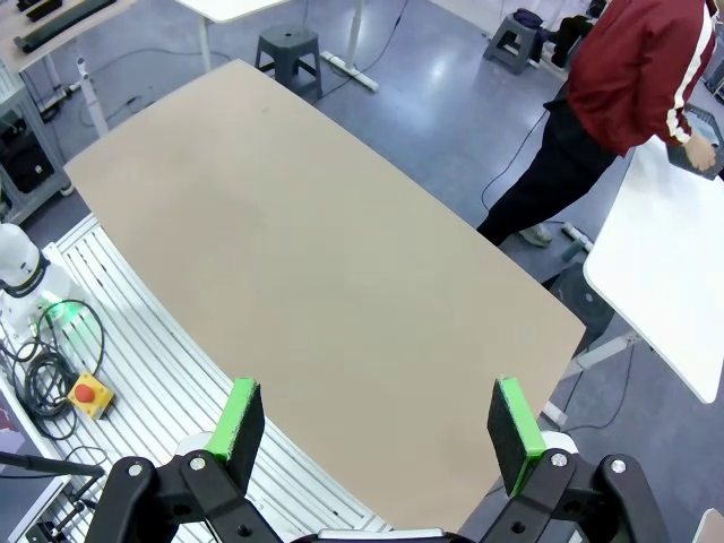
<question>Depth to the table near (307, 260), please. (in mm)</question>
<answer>807 millimeters</answer>
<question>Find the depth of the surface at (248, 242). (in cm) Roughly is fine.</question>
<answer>80 centimeters</answer>
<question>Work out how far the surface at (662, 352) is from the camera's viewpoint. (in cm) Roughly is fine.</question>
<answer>86 centimeters</answer>
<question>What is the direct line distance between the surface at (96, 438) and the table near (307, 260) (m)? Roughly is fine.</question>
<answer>0.60 meters</answer>
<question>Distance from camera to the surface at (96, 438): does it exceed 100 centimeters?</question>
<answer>no</answer>
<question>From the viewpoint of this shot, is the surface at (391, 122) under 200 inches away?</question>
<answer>yes</answer>
